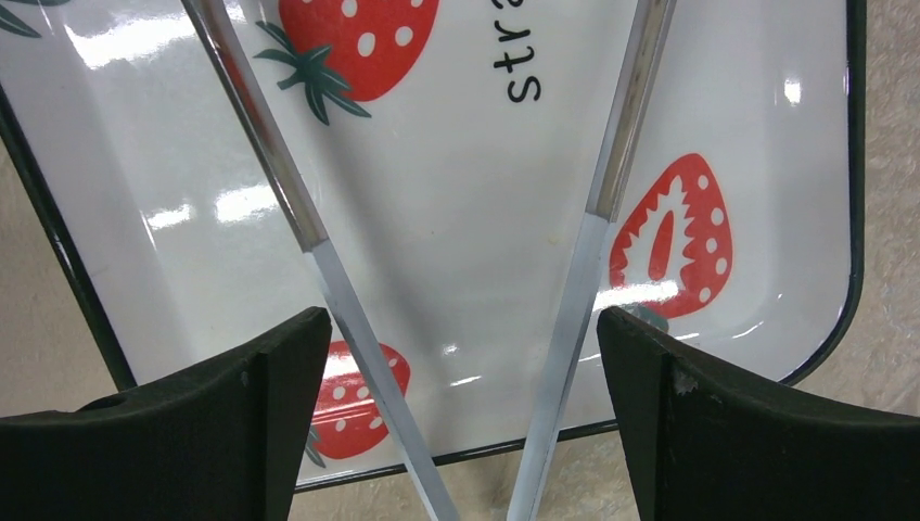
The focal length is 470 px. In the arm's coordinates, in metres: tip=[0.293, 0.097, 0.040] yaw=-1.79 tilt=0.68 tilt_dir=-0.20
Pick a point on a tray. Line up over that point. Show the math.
Tray: at (442, 129)
Going straight down, the gripper lands at: (465, 295)
Offset right in the image ≈ -0.008 m
Offset up in the image ≈ 0.059 m
Image right, in the arm's axes = (cos(yaw), sin(yaw)) = (cos(-1.79), sin(-1.79)) = (-0.217, -0.976)
Image up, in the arm's axes = (-sin(yaw), cos(yaw)) = (0.976, -0.217)
Move = offset right * image right + offset up * image up = -0.008 * (-0.217, -0.976) + 0.059 * (0.976, -0.217) = (0.059, -0.005) m
Goal = tip + move = (0.293, 0.097) + (0.059, -0.005) = (0.352, 0.092) m
Distance to move = sqrt(0.059^2 + (-0.005)^2) = 0.059 m
Already lined up (within 0.02 m)? 0.059 >= 0.02, so no
